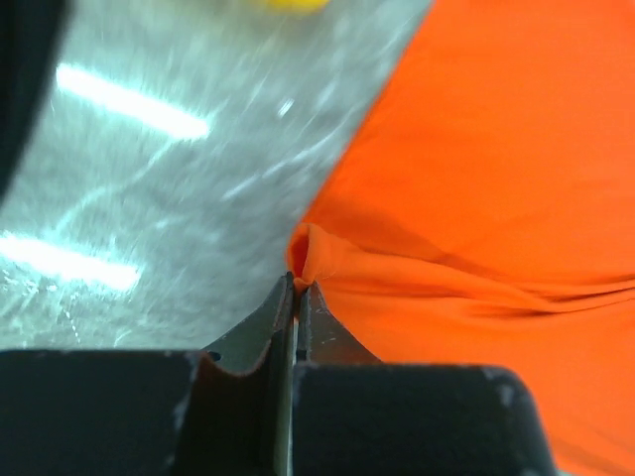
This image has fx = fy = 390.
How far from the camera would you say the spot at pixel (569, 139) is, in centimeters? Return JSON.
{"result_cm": 30.3}
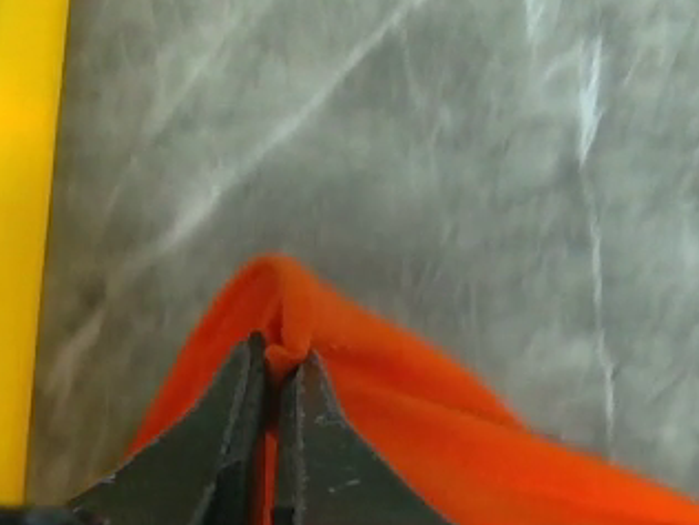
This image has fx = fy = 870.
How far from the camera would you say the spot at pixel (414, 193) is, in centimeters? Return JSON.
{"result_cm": 21.4}
